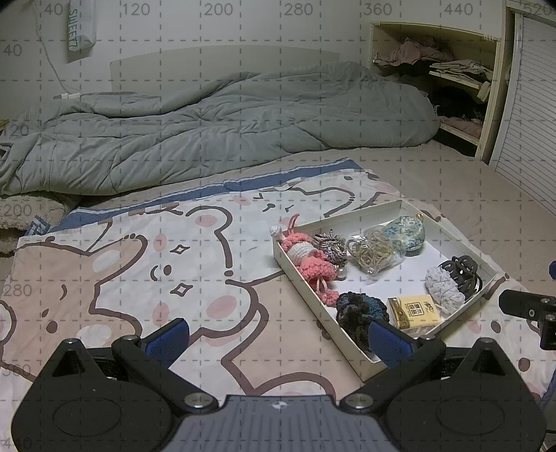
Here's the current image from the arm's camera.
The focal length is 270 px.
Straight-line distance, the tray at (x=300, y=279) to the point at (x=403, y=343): 27.7cm.
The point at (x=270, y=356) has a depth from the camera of 30.8cm.
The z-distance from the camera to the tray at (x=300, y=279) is 37.1cm.
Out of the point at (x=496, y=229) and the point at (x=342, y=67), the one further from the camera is the point at (x=342, y=67).
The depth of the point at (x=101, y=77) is 87.8cm.
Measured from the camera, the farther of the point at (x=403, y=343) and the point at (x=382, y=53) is the point at (x=382, y=53).
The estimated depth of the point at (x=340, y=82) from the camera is 113.2cm.
